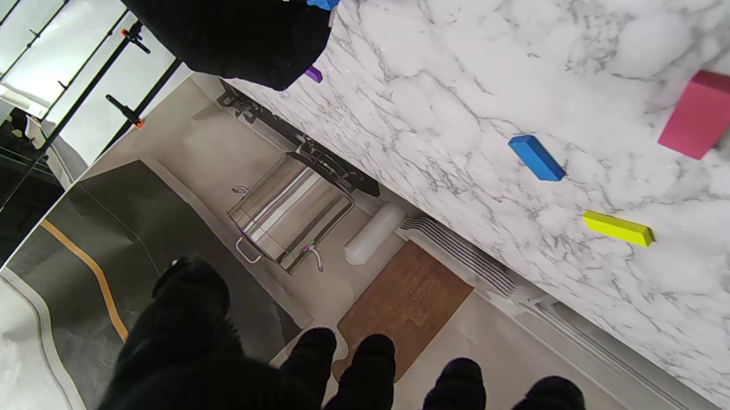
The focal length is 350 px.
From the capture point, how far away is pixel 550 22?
0.168m

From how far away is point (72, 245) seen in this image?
0.938 meters

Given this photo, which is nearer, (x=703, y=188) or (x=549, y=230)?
(x=703, y=188)

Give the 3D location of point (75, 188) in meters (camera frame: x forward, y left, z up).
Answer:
(1.015, 0.897, 0.051)

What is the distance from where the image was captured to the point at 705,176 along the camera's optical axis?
0.606ft

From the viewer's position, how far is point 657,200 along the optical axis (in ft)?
0.738

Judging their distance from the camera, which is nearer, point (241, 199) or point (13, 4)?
point (241, 199)

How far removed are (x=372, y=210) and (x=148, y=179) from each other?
2.269ft

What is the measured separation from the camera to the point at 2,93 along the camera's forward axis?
363.7 centimetres

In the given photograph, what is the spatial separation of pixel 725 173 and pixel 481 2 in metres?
0.144

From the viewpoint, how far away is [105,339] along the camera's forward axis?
795 millimetres

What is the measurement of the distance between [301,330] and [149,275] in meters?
0.447

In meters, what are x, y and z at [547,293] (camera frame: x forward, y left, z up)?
(0.643, -0.331, -0.162)

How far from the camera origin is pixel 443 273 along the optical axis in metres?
0.698

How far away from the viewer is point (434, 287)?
2.270ft

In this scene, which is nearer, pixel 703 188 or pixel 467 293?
pixel 703 188

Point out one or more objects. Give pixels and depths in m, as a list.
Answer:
- pink domino (701, 115): 0.152 m

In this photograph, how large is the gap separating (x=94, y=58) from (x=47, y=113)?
0.738 meters
